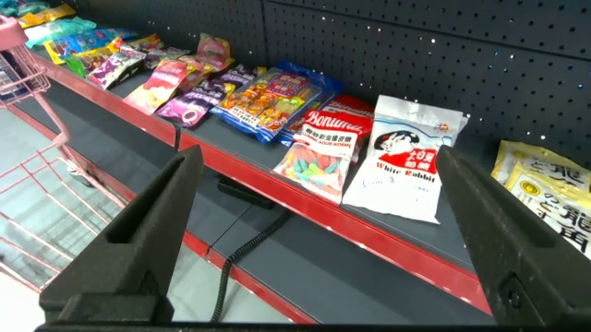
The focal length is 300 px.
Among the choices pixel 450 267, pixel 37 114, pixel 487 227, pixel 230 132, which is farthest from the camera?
pixel 37 114

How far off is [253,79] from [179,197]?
61.0cm

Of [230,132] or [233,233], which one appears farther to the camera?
[233,233]

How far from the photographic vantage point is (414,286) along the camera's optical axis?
76.8 cm

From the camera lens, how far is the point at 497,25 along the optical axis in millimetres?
460

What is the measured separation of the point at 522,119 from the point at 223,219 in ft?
2.533

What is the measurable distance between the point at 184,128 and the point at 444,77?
50.3cm

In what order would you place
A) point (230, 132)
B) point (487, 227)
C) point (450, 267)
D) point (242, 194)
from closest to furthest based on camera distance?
point (487, 227)
point (450, 267)
point (230, 132)
point (242, 194)

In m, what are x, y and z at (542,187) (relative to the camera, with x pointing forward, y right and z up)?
(0.448, 0.363, -0.029)

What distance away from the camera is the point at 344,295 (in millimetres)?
765

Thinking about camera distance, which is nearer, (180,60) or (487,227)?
(487,227)

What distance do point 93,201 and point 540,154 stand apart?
51.04 inches

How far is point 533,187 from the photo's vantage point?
1.467 feet

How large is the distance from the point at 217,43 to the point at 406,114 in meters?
0.559

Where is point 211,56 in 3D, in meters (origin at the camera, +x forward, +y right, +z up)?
(0.818, -0.229, 0.301)

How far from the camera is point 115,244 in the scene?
7.7cm

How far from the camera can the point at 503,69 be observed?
49.1 cm

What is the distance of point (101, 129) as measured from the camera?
123.7 centimetres

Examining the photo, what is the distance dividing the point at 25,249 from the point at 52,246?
0.115 meters

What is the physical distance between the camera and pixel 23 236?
1034 millimetres

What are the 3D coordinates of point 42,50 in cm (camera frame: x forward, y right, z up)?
(90.6, -76.6, 35.5)

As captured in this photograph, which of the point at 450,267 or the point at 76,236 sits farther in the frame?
the point at 76,236

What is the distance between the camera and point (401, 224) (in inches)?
16.98
